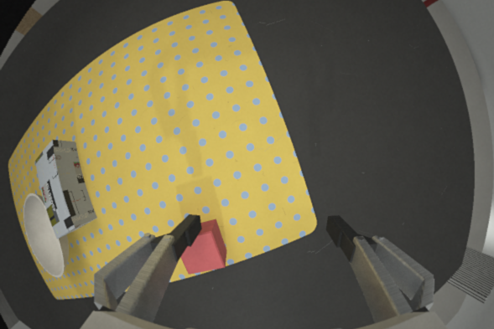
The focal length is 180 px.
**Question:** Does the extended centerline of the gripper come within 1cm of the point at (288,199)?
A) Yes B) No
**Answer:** B

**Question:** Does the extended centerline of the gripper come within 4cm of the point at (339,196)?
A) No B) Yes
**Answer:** A

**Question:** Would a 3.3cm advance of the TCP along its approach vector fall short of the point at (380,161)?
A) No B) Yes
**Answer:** B

